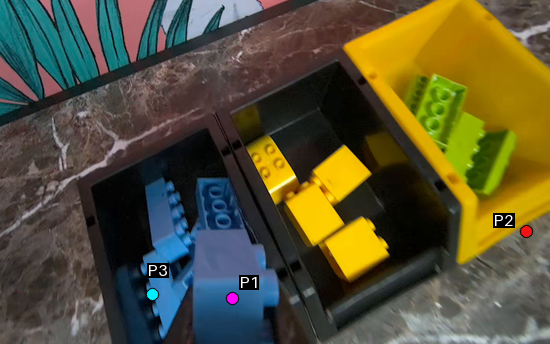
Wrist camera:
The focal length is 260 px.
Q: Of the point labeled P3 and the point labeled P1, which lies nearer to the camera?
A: the point labeled P1
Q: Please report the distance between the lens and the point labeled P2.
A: 27.5 centimeters
